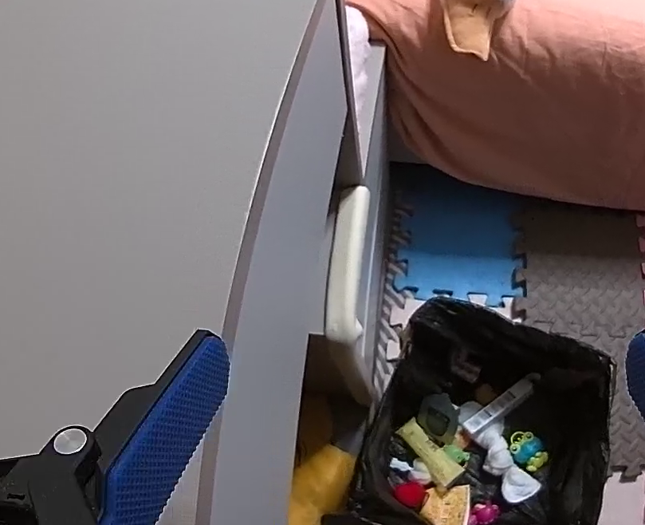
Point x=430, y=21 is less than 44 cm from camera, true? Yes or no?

no

